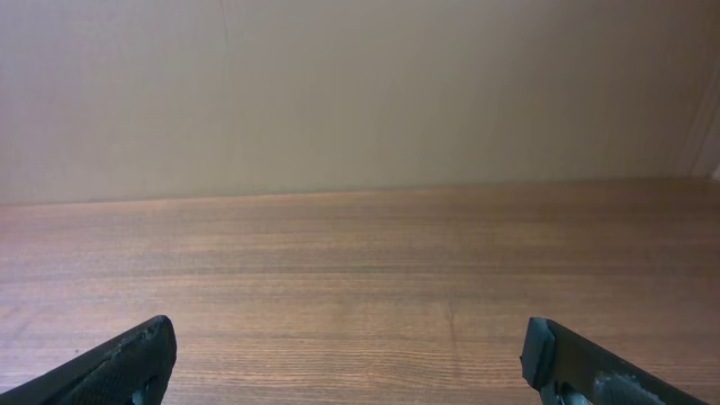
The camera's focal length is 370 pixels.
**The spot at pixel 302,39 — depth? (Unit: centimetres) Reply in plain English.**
From where the picture was taken, the spot at pixel 302,39 is about 53.7cm away.

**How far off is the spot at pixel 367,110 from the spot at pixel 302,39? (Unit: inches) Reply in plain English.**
The spot at pixel 302,39 and the spot at pixel 367,110 are 5.6in apart.

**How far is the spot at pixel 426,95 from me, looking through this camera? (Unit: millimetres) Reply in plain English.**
Measured from the camera, the spot at pixel 426,95 is 565mm away.

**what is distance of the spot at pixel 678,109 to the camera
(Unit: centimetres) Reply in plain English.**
The spot at pixel 678,109 lies at roughly 55.5cm from the camera.

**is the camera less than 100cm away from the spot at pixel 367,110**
Yes

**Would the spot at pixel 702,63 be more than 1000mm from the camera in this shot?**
No

